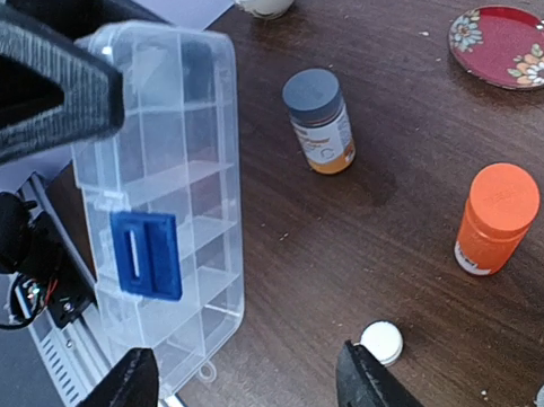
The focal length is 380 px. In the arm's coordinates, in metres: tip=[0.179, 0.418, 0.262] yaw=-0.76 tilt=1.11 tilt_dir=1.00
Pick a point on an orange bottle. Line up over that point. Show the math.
Orange bottle: at (503, 201)
Going straight down, the gripper lands at: (353, 392)
Offset right in the picture ≈ 0.133 m
Offset up in the picture ≈ 0.095 m
Picture right, in the arm's axes = (cos(yaw), sin(yaw)) = (cos(-0.76), sin(-0.76)) = (0.725, -0.689)
Picture up, in the arm's axes = (-sin(yaw), cos(yaw)) = (0.689, 0.725)
Move = offset right × picture right + offset up × picture up = 0.133 × (0.725, -0.689) + 0.095 × (0.689, 0.725) = (0.162, -0.023) m
Target = tip + move = (0.179, 0.418) + (0.162, -0.023) = (0.341, 0.395) m
Length of the move = √(0.162² + (-0.023)²) = 0.164 m
Lined up before the move (within 0.02 m)? 0.164 ≥ 0.02, so no
